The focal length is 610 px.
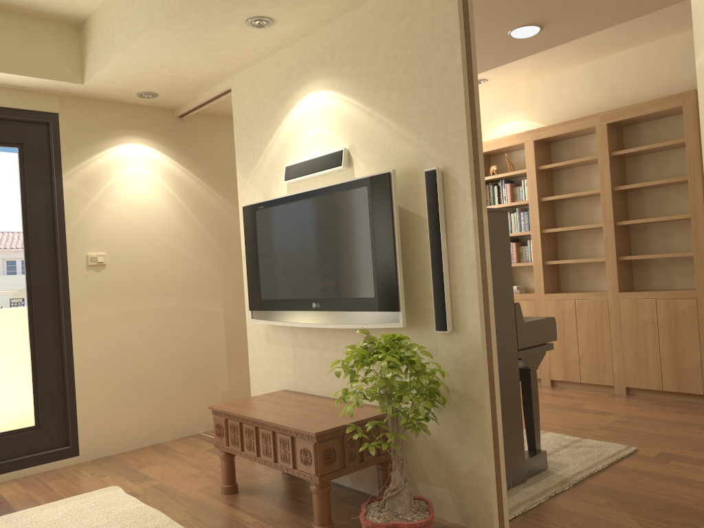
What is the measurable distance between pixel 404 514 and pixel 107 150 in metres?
3.37

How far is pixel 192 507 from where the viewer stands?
3.30 m

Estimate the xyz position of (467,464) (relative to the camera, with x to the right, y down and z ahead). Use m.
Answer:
(0.53, 0.92, 2.79)

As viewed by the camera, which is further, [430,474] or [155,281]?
[155,281]

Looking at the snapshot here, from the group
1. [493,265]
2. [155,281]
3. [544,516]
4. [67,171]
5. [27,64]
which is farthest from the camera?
[155,281]

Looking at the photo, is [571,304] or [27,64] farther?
[571,304]

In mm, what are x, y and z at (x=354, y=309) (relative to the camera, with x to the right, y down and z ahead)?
(12, 237, 3159)

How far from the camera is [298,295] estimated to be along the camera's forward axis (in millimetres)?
3528

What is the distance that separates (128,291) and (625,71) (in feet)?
15.1

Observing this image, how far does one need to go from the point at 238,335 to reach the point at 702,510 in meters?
3.53

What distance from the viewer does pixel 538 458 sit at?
11.2 ft

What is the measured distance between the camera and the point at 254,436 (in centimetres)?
317

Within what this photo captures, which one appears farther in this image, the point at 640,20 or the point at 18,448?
the point at 640,20

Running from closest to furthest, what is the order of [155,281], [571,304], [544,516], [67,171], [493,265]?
1. [544,516]
2. [493,265]
3. [67,171]
4. [155,281]
5. [571,304]

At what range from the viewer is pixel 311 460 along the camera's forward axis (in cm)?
280

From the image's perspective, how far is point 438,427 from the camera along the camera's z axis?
9.56ft

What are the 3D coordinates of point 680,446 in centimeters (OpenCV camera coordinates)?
(203, 113, 376)

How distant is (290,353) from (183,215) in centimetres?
173

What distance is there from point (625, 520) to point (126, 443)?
3.39 meters

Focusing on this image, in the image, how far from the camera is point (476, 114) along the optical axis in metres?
2.77

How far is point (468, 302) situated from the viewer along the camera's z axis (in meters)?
2.75

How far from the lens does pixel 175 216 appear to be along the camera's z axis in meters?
4.85

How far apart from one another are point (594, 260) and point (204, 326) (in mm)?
3419
